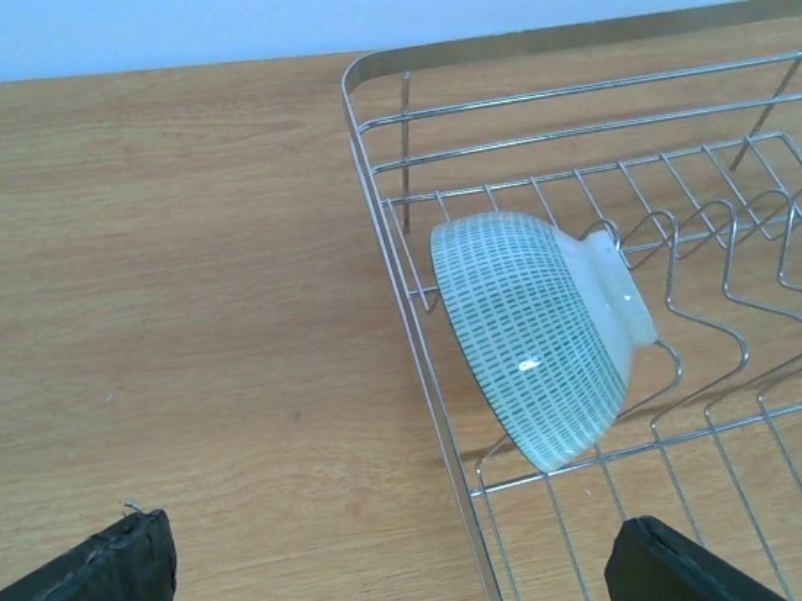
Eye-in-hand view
Should the operator aim the camera further right or left to push the patterned bowl near (549, 317) out of the frame sooner? Answer: left
If the arm reached for the image centre instead of the dish rack near (715, 161), which way would it need to shift to reach the dish rack near (715, 161), right or left? Answer: right
If x were measured rightward from the left edge, which of the dish rack near (715, 161) and the image centre would have the higher x, the object or the centre? Answer: the object
